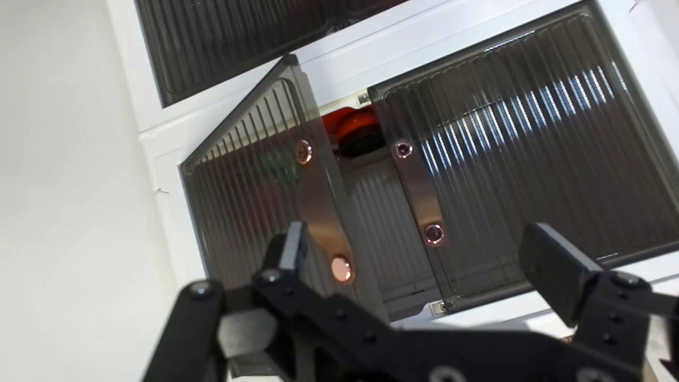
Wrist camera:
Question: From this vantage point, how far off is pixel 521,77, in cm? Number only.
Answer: 32.3

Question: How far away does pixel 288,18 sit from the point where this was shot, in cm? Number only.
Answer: 37.9

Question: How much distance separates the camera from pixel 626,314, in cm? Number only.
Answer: 9.3

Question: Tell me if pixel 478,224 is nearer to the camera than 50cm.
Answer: yes

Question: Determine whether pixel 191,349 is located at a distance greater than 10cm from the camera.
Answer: no

